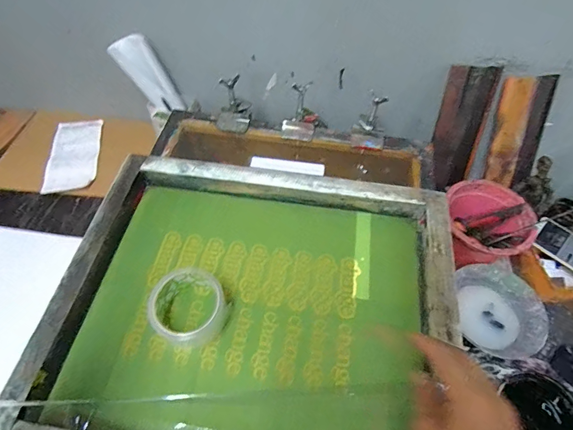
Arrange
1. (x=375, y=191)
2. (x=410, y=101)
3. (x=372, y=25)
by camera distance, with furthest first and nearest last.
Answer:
(x=410, y=101), (x=372, y=25), (x=375, y=191)

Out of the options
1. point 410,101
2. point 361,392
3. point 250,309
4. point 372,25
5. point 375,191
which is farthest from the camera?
point 410,101

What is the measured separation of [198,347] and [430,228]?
36.1cm

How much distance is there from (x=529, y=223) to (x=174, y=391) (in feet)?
2.01

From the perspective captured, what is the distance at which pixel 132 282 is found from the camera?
51.8cm

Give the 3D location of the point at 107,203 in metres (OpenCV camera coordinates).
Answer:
(-0.267, -0.017, 0.541)

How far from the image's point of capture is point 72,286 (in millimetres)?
463

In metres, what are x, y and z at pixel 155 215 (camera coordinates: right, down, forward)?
(-0.207, 0.000, 0.575)

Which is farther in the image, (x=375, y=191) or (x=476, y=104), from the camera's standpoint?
(x=476, y=104)

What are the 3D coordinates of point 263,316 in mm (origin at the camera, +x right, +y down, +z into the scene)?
(-32, 138, 493)

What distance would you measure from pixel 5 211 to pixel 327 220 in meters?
0.68

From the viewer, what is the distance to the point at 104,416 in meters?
0.41

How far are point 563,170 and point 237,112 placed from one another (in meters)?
0.75

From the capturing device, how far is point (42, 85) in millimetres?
1049

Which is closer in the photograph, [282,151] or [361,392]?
[361,392]

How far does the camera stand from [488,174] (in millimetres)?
719

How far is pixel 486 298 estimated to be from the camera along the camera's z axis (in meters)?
0.64

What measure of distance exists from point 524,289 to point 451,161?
0.872 feet

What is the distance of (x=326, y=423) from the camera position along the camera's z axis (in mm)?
413

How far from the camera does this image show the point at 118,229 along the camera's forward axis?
543 millimetres

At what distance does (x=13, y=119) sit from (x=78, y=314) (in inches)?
27.59

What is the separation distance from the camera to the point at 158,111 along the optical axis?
80.4 cm

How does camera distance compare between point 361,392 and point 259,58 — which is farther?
point 259,58
